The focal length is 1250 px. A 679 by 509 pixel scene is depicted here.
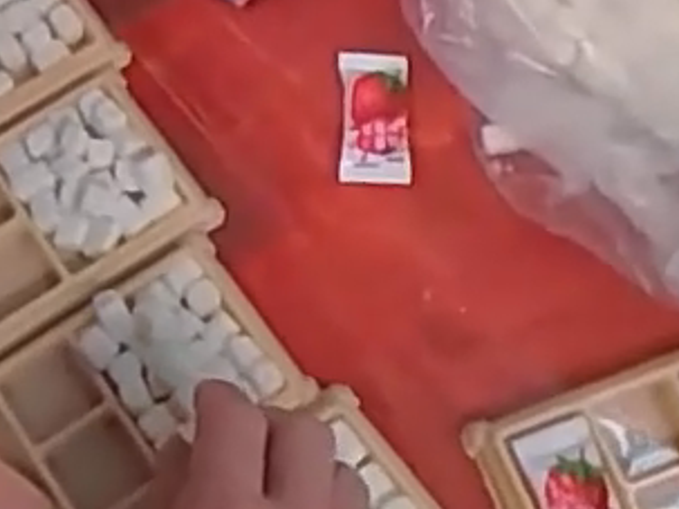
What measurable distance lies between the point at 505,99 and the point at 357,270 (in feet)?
0.273

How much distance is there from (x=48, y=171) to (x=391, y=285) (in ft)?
0.454

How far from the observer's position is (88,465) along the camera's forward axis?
448 mm

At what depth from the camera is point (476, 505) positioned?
0.449 metres

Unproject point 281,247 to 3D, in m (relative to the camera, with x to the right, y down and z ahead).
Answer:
(-0.022, -0.003, 0.480)

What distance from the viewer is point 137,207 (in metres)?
0.472

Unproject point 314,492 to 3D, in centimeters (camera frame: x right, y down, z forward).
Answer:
(-0.7, 6.7, 35.4)

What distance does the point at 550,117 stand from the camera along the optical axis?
0.457 meters

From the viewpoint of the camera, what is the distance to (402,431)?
45.9 cm

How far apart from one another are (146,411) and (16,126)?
12.6cm

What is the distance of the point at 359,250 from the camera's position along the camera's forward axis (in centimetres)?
48.2

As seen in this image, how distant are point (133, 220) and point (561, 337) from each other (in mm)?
166

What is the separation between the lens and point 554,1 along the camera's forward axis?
0.472 m

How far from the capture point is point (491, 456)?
1.469ft

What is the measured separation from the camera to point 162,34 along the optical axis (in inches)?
20.08

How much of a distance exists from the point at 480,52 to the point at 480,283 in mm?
86

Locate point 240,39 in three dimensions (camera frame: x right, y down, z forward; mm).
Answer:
(-40, -88, 513)

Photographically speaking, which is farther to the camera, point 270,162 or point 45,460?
point 270,162

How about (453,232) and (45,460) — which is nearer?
(45,460)

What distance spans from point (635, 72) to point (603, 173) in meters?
0.048
